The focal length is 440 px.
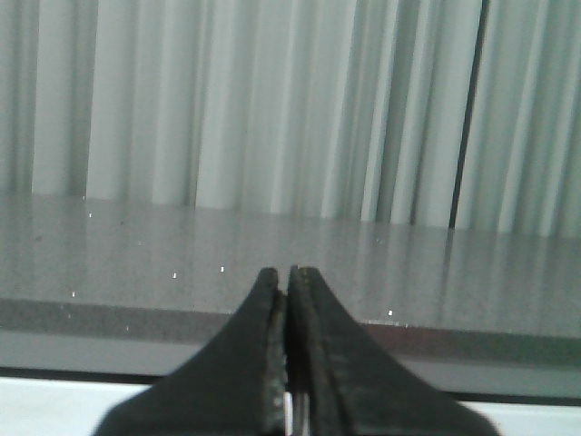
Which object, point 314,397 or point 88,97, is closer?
point 314,397

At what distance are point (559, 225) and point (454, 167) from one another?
363mm

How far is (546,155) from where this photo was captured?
47.50 inches

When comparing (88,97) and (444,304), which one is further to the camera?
(88,97)

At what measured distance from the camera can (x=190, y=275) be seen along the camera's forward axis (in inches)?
25.45

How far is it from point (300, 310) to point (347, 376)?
3.0 cm

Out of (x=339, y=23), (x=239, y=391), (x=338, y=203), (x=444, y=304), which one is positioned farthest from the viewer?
(x=338, y=203)

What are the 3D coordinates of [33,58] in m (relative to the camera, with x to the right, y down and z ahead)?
(-0.647, -0.349, 1.125)

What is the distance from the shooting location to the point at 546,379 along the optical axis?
0.57m

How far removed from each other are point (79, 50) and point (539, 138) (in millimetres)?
1214

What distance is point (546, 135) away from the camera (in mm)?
1194

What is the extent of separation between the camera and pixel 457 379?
1.864 ft

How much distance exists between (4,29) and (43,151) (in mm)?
307

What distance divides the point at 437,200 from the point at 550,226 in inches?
12.68

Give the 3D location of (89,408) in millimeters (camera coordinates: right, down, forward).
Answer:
(-220, 229, 489)

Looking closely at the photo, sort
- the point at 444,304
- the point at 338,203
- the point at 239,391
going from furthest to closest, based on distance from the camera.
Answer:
the point at 338,203
the point at 444,304
the point at 239,391

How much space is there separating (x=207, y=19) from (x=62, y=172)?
0.54 m

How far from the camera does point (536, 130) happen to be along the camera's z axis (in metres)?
1.19

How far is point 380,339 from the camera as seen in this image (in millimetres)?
546

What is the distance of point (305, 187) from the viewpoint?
3.962 feet

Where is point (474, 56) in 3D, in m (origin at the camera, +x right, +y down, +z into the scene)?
(0.473, -0.365, 1.160)

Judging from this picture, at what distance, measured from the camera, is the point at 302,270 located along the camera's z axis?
11.8 cm

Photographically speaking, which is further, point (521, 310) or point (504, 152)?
point (504, 152)
